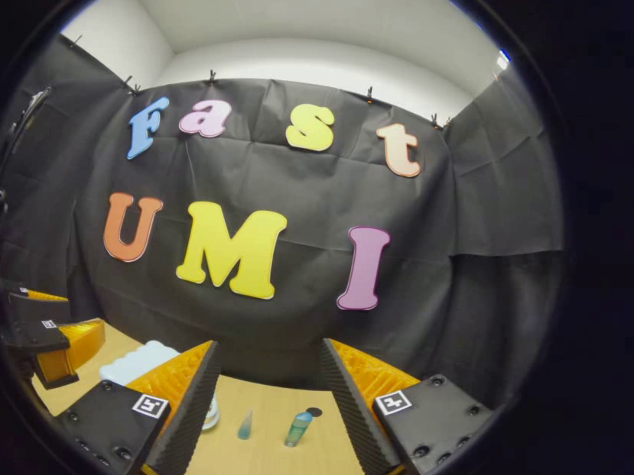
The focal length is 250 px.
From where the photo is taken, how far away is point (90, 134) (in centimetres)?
79.2

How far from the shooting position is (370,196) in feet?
2.902

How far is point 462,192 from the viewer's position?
969 mm

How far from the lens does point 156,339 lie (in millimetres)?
726

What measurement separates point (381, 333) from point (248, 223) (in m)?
0.679

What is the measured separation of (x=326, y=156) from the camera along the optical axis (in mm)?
912

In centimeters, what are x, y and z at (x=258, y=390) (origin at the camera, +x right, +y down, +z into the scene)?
(-17.6, 62.2, 68.0)

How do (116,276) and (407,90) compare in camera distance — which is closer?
(116,276)

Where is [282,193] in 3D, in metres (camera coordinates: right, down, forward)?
(-0.121, -0.181, 0.856)

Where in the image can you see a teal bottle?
(297, 428)

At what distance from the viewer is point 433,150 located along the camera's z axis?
1.018 metres

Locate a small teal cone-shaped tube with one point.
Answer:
(245, 424)

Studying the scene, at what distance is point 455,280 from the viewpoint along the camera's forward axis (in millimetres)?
940

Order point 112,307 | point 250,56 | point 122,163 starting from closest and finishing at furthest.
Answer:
point 112,307, point 122,163, point 250,56

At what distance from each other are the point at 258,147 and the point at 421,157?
71.9cm

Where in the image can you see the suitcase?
(134, 361)

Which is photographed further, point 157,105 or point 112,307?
point 157,105

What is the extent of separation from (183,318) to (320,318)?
1.620ft

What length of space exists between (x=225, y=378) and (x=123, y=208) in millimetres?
943

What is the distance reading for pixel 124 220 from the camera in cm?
82.1
